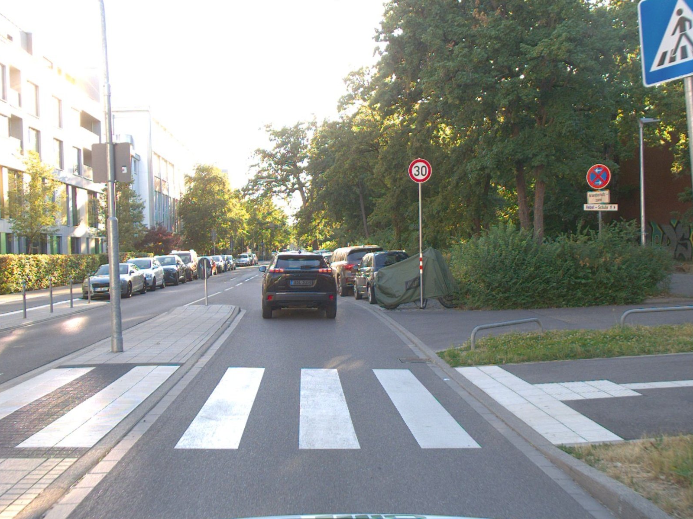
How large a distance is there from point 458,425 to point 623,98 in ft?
51.7

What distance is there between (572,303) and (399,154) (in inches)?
431

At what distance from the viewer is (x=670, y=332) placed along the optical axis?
36.9 feet

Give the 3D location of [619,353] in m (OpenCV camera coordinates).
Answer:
(3.90, 1.28, 10.08)

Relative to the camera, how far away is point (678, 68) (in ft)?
15.7

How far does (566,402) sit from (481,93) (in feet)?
36.5

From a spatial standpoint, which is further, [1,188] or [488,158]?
[1,188]

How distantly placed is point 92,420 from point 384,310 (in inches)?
492

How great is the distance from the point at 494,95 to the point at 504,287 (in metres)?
4.56

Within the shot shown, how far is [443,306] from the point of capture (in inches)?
732

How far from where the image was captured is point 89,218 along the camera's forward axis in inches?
2203

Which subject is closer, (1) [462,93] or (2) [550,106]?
(1) [462,93]

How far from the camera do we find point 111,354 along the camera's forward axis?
10.8 metres

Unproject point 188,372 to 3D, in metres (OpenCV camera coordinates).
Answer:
(-2.08, 1.42, 9.15)

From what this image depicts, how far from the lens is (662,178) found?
44111 mm

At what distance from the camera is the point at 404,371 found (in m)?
9.49

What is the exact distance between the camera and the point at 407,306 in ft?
62.7

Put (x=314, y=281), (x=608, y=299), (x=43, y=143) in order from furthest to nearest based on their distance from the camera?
(x=43, y=143) > (x=608, y=299) > (x=314, y=281)

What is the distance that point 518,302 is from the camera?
17.4m

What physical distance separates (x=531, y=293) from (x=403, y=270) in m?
3.41

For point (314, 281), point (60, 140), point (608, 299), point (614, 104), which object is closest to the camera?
point (314, 281)

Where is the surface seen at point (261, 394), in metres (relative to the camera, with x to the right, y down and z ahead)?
(-0.96, 1.45, 7.91)
